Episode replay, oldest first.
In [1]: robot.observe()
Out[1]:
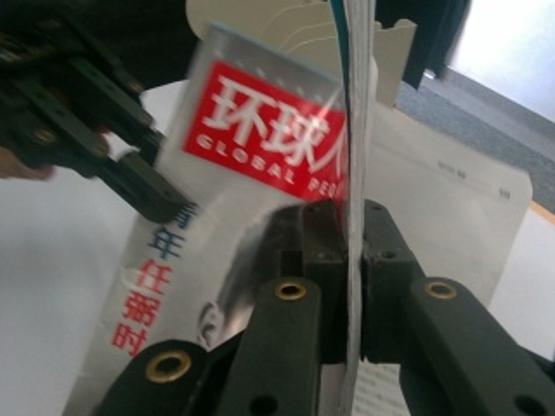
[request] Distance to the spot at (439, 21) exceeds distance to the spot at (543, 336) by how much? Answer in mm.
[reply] 1284
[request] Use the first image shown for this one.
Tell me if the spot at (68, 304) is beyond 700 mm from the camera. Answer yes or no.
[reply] no
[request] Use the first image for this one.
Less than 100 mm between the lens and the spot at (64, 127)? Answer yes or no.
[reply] no
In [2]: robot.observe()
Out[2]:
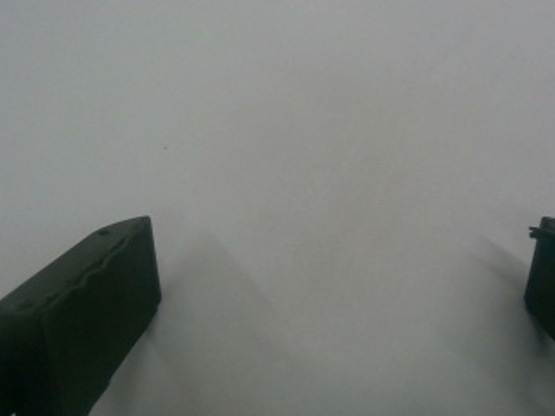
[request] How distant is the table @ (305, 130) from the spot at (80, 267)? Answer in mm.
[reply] 76
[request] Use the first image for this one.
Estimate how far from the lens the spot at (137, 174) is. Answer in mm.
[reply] 183
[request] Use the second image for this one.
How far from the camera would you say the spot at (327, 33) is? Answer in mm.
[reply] 138
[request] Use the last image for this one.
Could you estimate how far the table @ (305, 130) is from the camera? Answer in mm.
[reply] 119
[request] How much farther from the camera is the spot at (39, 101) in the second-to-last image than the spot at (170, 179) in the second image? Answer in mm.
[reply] 62
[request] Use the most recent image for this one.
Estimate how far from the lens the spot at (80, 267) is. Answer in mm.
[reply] 64
